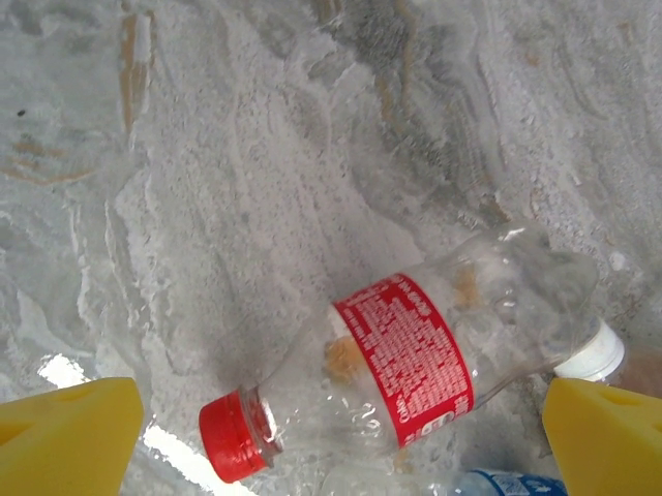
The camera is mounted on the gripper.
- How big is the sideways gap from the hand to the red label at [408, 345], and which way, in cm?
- Something like 2.3cm to the right.
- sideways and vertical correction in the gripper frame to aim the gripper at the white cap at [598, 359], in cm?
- It's 10.8cm to the right and 4.3cm down.
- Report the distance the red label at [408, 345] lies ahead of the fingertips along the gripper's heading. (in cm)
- The red label at [408, 345]: 4.2cm.
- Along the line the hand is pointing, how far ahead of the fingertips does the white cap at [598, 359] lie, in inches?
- 2.5in along the approach axis.
